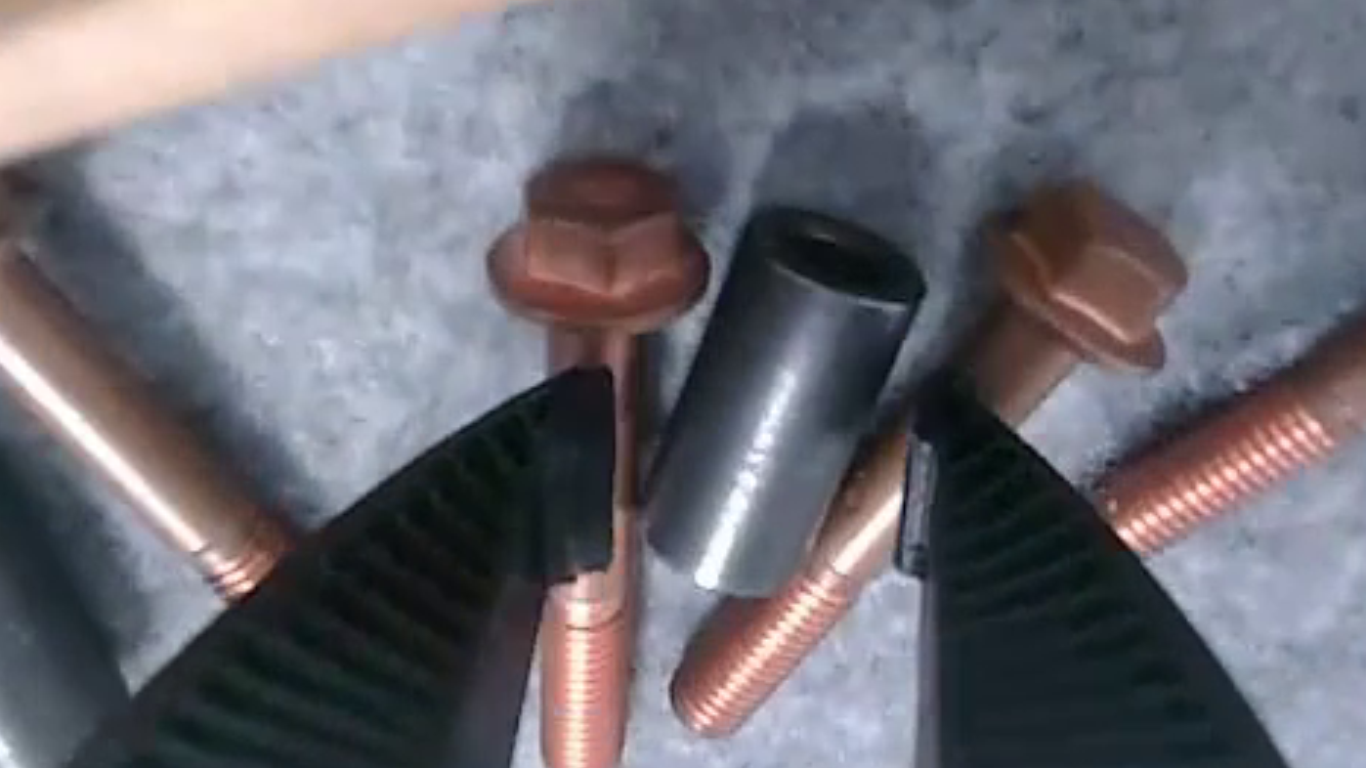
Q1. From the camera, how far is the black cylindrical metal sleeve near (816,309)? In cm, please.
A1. About 11.7 centimeters

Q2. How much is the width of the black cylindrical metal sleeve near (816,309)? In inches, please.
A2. About 0.7 inches

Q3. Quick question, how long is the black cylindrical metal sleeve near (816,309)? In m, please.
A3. About 0.037 meters

